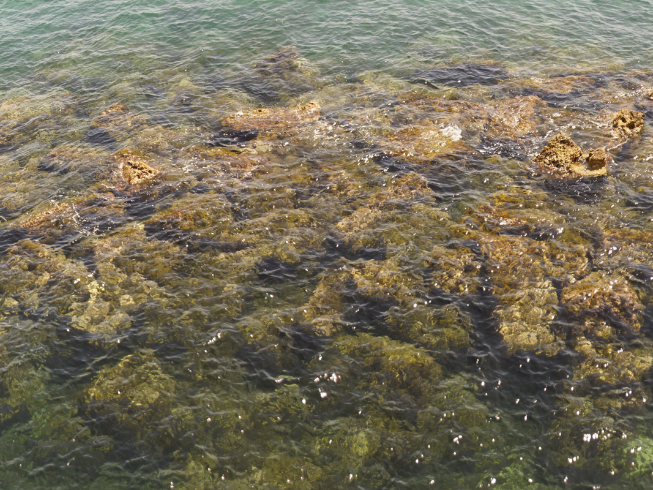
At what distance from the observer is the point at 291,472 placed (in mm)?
19263

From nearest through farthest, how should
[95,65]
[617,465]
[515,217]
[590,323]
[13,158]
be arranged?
1. [617,465]
2. [590,323]
3. [515,217]
4. [13,158]
5. [95,65]

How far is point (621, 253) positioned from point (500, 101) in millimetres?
15281

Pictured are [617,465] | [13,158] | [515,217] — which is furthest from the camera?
[13,158]

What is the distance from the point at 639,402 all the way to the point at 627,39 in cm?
3400

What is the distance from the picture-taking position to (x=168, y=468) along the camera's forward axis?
65.6 feet

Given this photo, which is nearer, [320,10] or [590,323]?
[590,323]

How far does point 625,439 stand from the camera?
18.5 meters

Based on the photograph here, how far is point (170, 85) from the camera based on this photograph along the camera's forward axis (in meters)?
42.7

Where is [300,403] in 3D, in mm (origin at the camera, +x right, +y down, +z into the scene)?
(-796, 5513, 21234)

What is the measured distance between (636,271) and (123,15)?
155 ft

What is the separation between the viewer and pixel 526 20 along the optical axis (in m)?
47.6

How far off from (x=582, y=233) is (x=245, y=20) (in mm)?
35663

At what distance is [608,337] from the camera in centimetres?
2157

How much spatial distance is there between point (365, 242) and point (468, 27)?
28134mm

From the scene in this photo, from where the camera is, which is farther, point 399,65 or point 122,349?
point 399,65

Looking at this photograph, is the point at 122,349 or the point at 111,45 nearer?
the point at 122,349

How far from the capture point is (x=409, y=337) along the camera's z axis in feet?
74.7

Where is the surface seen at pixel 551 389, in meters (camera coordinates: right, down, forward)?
(7.91, 5.06, 20.32)

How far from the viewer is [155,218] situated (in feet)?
99.0

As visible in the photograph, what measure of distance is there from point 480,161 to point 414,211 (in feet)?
19.4

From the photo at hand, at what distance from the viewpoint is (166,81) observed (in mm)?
43213

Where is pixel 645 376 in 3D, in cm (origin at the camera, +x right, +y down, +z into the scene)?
(1133, 467, 2018)
